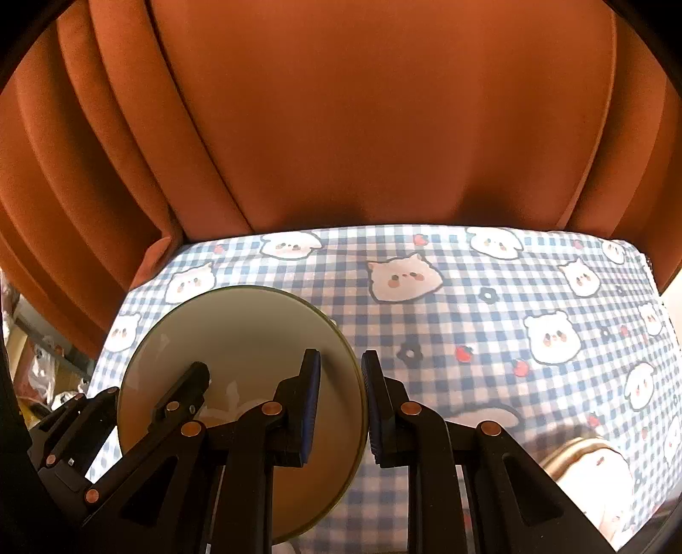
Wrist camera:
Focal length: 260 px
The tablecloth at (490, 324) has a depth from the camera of 29.1 centimeters.
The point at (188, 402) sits 10.8 centimeters from the camera.
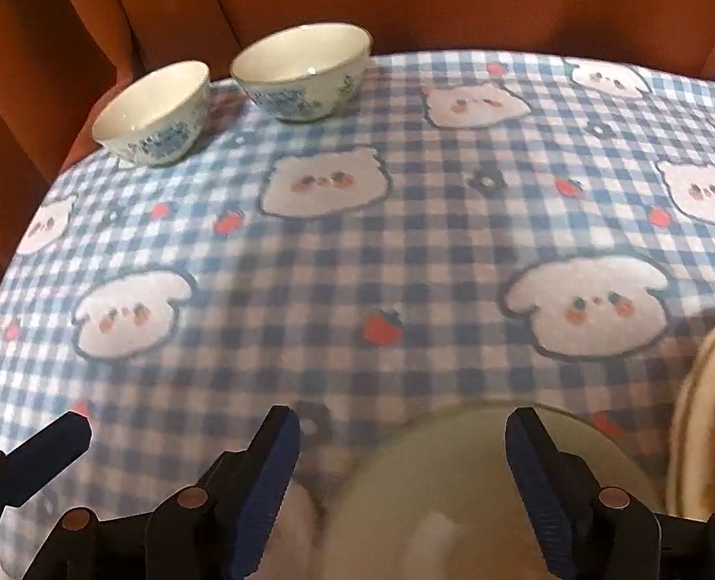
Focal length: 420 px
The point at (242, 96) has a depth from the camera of 42.4 centimeters.
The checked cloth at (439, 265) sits 26.4 centimeters from the camera.
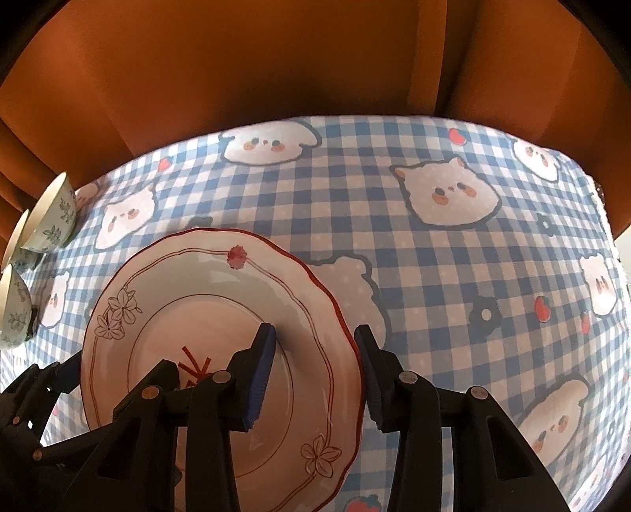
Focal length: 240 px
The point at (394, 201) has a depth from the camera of 18.0 centimeters.
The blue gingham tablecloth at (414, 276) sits 15.2 centimeters from the camera.
